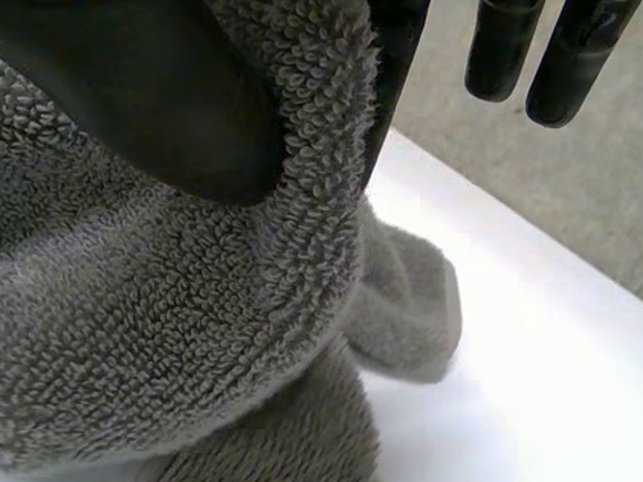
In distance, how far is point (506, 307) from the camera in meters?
0.51

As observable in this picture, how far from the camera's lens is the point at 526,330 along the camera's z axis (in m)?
0.49

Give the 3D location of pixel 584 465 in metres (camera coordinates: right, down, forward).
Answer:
(0.166, 0.142, 0.376)

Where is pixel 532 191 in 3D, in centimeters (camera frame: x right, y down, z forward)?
(23.4, -5.5, 67.1)

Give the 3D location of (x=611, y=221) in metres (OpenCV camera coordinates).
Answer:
(0.294, -0.019, 0.610)

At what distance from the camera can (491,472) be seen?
1.195ft

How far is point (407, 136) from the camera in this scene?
797mm

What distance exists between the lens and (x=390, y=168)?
0.68 metres

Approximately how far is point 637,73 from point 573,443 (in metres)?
0.39

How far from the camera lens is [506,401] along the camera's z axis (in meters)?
0.41

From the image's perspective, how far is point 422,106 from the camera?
780mm

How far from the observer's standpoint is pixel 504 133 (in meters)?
0.70

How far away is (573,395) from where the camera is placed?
43.1cm

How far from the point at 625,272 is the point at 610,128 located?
0.479 feet
